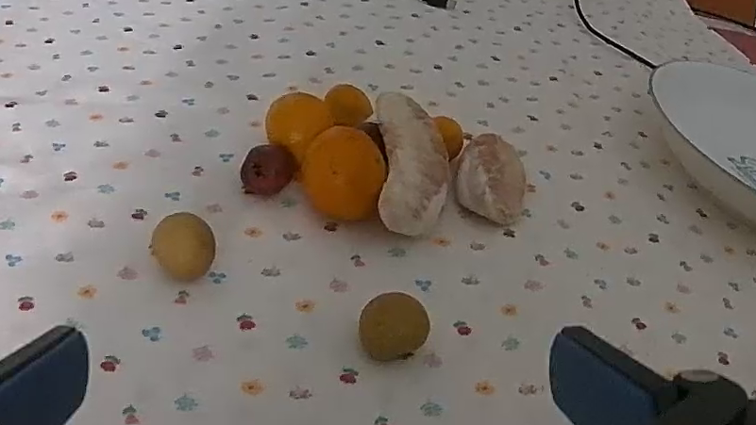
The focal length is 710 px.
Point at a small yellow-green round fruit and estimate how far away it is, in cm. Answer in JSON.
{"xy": [180, 240], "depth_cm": 28.0}
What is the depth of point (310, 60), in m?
0.462
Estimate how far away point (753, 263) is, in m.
0.347
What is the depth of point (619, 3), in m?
0.660
